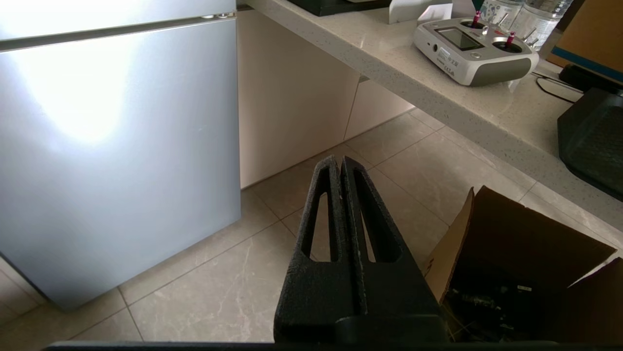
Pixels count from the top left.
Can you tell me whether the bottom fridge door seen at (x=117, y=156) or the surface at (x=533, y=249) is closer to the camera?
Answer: the bottom fridge door seen at (x=117, y=156)
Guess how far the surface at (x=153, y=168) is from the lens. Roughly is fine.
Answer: ~807 mm
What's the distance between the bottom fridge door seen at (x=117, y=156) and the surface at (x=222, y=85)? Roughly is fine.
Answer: ~297 mm
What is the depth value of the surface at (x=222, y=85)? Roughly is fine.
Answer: ~800 mm
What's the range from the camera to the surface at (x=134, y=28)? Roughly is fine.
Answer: ~597 mm
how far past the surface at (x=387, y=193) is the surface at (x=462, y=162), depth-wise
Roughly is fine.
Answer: ~222 mm
